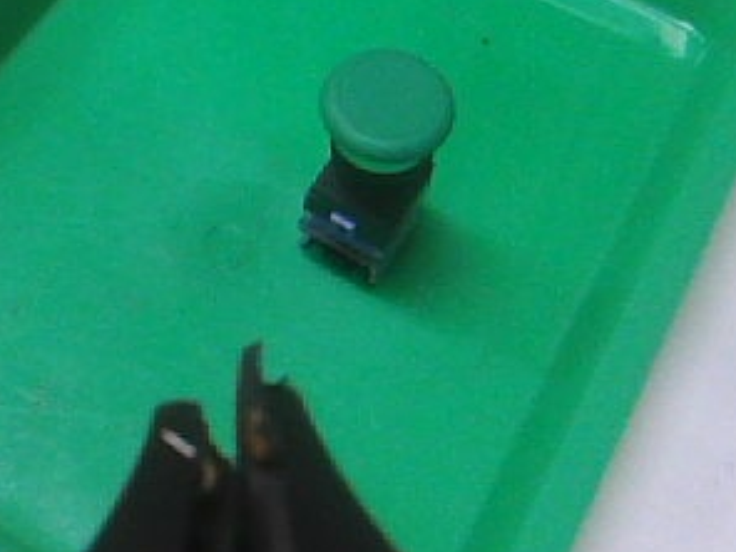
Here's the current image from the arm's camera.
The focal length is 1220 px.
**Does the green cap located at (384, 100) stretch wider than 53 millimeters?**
nope

